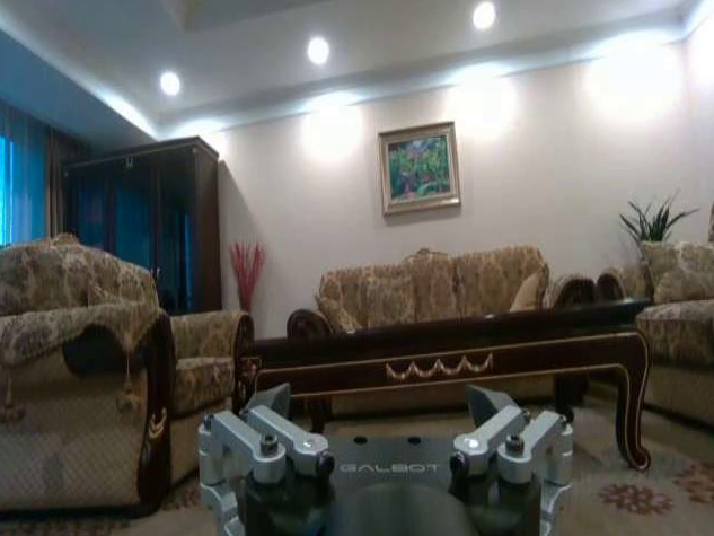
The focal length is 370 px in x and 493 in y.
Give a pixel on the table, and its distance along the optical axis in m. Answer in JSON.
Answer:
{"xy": [447, 354], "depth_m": 1.528}

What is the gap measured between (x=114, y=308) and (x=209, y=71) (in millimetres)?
2714

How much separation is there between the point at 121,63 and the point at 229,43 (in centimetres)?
103.9

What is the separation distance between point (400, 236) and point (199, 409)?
7.636 ft

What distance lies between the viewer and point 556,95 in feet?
11.608

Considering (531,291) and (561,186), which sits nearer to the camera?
(531,291)

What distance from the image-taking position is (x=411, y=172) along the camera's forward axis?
3.689m

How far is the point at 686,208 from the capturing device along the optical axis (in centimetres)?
325.6

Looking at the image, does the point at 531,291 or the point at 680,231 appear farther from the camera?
the point at 680,231

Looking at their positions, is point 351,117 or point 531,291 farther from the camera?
point 351,117

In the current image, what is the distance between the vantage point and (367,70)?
3788 mm

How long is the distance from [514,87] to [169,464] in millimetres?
3715

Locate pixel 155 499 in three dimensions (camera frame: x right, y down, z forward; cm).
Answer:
(-84.8, 72.9, 152.1)

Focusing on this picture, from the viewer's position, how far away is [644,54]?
3.434 m

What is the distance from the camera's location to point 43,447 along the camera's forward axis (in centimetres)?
154.6

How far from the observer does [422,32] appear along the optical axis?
11.159 ft

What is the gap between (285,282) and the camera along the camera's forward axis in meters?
3.789

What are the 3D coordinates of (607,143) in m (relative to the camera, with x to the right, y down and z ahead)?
(2.375, -0.881, 3.417)
